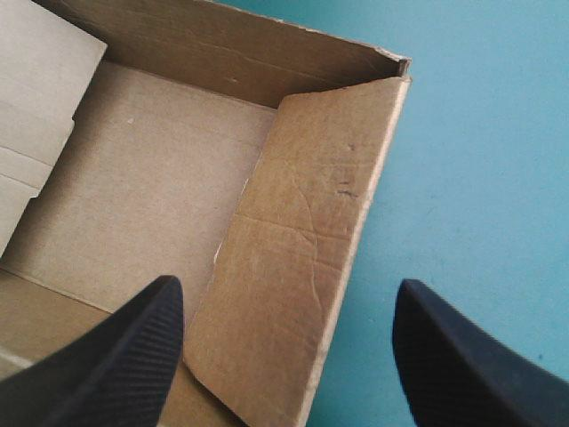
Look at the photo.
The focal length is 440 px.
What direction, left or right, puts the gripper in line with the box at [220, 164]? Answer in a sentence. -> In this image, the box at [220, 164] sits on the gripper's left.
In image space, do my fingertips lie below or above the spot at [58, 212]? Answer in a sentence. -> In the frame, the fingertips are below the spot at [58, 212].
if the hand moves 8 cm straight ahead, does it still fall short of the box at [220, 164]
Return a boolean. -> True
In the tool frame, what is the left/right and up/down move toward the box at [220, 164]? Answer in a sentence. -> To line the gripper up with the box at [220, 164] in its own frame, it should move 4.9 cm left and 2.2 cm down.
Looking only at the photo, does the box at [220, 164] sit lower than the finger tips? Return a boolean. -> False.
